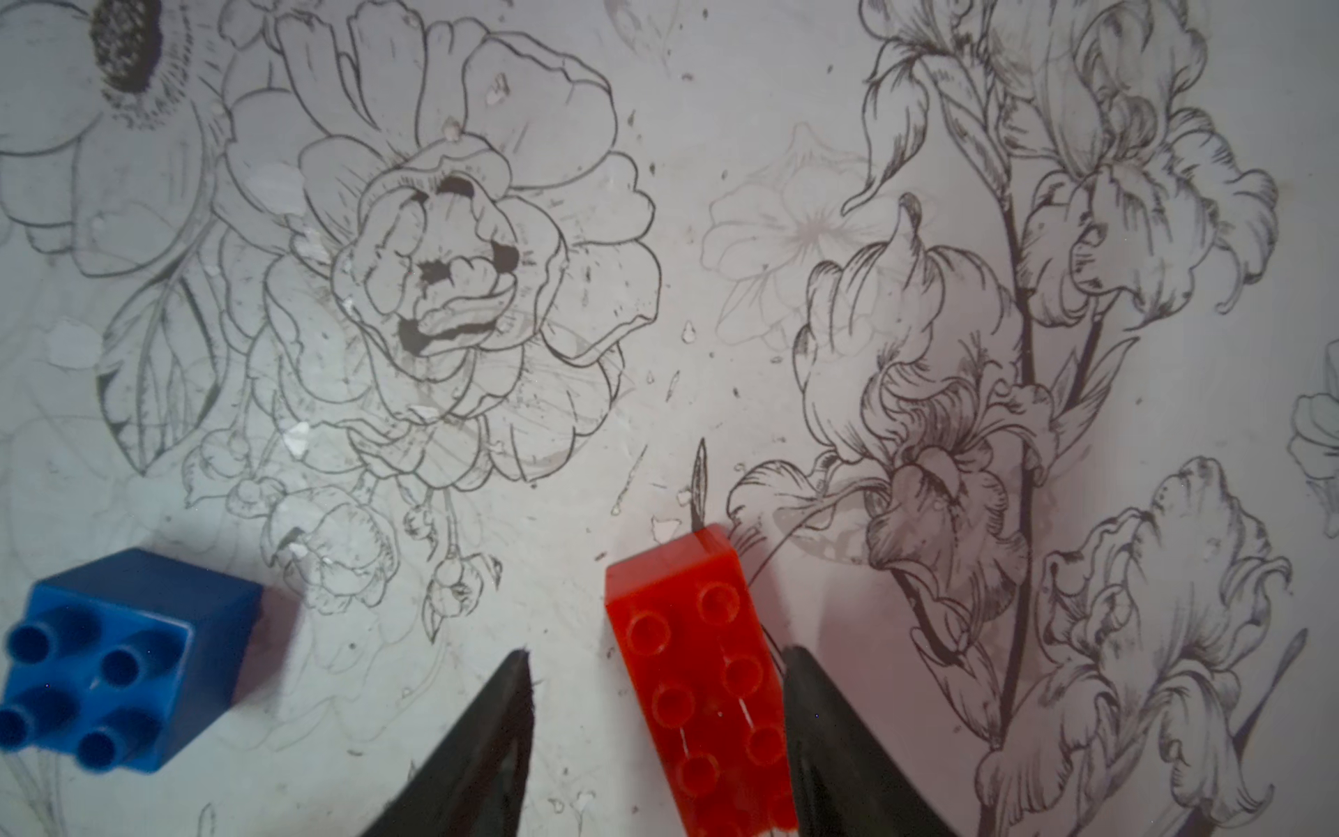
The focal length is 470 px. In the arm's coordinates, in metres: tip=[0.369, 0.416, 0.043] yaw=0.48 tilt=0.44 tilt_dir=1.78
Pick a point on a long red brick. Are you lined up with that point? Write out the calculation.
Long red brick: at (697, 674)
Going straight down, the gripper lands at: (657, 655)
Error right in the image ≈ 0.009 m
Error up in the image ≈ -0.005 m
Image right, in the arm's axes = (cos(yaw), sin(yaw)) = (cos(0.48), sin(0.48)) = (0.887, 0.462)
Image up, in the arm's axes = (-sin(yaw), cos(yaw)) = (-0.462, 0.887)
Move = error right · image right + error up · image up = 0.009 · (0.887, 0.462) + (-0.005) · (-0.462, 0.887) = (0.010, 0.000) m
New position = tip + move = (0.369, 0.416) + (0.010, 0.000) = (0.379, 0.416) m
Distance to move = √(0.010² + 0.000²) = 0.010 m
Lined up (within 0.02 m)? 0.010 < 0.02, so yes
